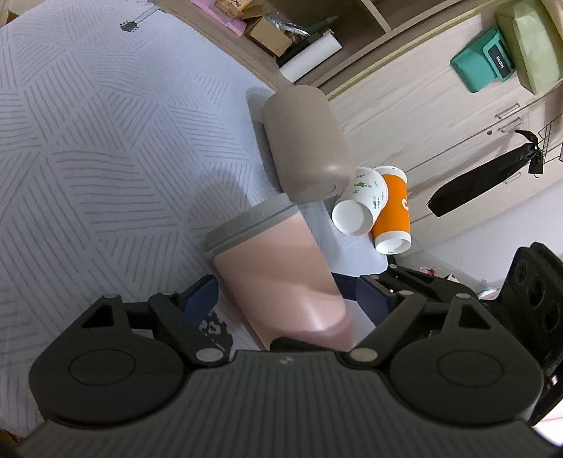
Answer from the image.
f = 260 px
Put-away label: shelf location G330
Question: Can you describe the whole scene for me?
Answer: A black gripper reaches over a pale surface with a pattern of fine lines, with a pinkish cup between its jaws. A greyish-beige cup and two smaller cups, one white with a pattern and one orange, are beyond it. In the background there are wooden shelves with assorted items, pale cabinet-like fronts and a teal object.

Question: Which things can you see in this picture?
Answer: I can see a black gripper, a pinkish cup, a greyish-beige cup, a white patterned cup, an orange cup, a patterned pale surface, shelves with assorted items, and a teal object.

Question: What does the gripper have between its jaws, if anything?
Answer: It has a pinkish cup with a grey band at one end between its jaws.

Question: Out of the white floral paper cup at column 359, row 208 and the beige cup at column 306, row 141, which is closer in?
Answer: the beige cup

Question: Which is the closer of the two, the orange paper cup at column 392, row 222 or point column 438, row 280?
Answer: point column 438, row 280

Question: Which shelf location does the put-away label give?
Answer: The label gives shelf location G330.

